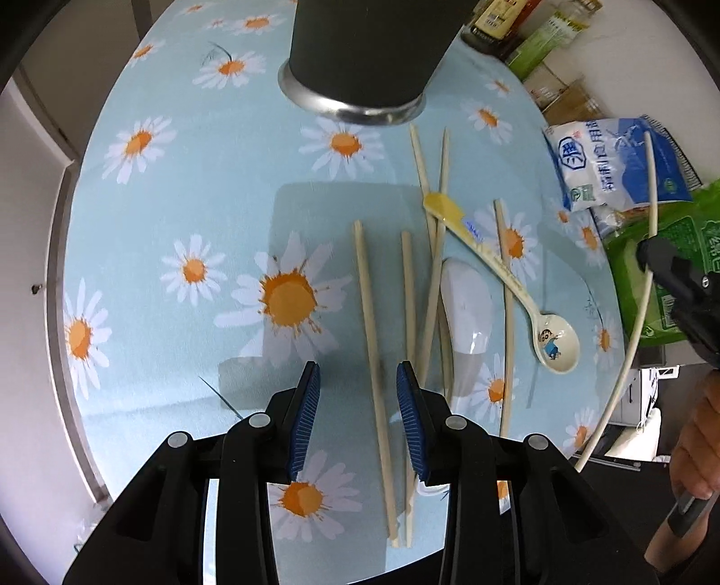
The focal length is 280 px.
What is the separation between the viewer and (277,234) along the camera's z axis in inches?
5.38

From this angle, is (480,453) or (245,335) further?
(245,335)

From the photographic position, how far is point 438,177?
169 mm

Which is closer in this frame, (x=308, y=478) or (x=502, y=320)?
(x=308, y=478)

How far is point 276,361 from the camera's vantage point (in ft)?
0.41

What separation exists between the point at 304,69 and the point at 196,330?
0.17 metres

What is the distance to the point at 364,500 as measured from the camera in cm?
12.3

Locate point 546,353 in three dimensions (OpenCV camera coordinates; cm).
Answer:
(13.2, 3.7, 16.5)

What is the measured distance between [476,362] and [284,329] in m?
0.10

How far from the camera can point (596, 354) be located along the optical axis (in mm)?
188

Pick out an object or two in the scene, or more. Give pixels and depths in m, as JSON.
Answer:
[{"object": "white spoon", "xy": [466, 306], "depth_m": 0.133}, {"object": "cartoon spoon", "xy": [551, 344], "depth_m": 0.167}]

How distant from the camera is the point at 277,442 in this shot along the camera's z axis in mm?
74

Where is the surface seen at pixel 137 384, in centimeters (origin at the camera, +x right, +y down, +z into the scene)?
(-11.6, 4.4, 10.5)

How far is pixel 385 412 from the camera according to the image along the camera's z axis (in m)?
0.13

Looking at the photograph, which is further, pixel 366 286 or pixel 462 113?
pixel 462 113

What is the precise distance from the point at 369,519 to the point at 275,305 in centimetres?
13.0

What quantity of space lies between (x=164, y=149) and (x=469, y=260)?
0.694 feet

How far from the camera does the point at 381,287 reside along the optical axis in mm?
146
